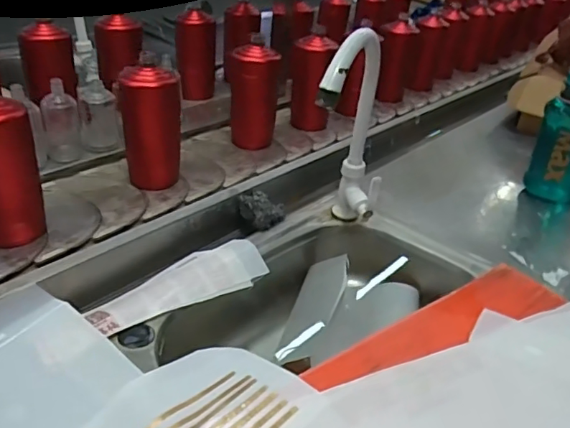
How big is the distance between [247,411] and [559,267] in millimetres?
509

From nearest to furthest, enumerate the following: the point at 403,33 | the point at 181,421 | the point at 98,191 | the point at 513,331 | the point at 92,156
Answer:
the point at 181,421 → the point at 513,331 → the point at 98,191 → the point at 92,156 → the point at 403,33

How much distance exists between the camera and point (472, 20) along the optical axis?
56.95 inches

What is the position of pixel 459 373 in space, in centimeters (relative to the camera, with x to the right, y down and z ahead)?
(17.9, 16.3, 53.3)

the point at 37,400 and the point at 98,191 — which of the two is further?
the point at 98,191

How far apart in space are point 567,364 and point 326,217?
1.256ft

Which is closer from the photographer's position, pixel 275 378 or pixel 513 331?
pixel 275 378

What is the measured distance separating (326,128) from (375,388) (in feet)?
2.104

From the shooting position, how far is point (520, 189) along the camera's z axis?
3.140ft

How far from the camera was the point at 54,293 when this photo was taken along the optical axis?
0.594m

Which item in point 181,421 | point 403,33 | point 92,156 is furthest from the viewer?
point 403,33

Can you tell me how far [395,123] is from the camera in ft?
3.660

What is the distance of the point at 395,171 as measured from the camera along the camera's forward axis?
1.066 metres

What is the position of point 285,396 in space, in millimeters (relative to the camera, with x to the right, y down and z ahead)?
(0, 173, 494)

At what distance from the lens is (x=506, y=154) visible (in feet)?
3.632

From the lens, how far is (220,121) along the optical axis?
104.6 centimetres

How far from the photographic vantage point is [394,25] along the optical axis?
1.168m

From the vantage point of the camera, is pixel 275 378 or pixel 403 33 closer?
pixel 275 378

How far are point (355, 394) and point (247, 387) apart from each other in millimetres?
105

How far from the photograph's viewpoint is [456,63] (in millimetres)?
1479

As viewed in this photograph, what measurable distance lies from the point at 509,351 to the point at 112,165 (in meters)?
0.630

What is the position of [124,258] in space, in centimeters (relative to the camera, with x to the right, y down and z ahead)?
(-20.6, 5.8, 66.7)

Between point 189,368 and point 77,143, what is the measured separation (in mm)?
470
